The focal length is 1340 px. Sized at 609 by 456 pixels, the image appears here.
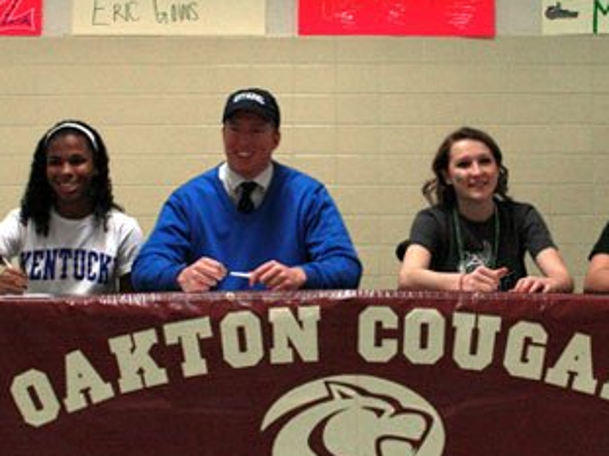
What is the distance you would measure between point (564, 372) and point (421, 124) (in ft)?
7.02

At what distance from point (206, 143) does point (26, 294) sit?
166cm

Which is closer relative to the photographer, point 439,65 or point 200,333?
point 200,333

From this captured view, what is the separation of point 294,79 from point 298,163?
33 cm

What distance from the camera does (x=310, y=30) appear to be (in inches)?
205

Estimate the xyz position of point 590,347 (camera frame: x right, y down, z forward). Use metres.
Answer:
(0.69, 0.29, 3.17)

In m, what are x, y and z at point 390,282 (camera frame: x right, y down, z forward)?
(0.33, 0.21, 5.16)

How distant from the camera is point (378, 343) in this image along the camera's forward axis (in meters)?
3.20

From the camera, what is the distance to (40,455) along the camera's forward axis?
10.7 ft

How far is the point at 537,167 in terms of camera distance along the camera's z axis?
203 inches

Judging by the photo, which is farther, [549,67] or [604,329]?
[549,67]

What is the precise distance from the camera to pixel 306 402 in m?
3.21

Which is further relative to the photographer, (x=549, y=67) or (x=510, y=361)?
(x=549, y=67)

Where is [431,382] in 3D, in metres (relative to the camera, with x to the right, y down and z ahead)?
(0.30, 0.37, 3.20)

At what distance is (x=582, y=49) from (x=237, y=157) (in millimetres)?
1827

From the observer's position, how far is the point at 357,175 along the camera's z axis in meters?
5.17

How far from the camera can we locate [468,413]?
3.19 m

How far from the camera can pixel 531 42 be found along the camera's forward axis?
5.15m

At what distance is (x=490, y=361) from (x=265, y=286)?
0.73 metres

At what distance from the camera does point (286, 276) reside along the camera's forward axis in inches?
142

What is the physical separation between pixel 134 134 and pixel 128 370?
2.12m
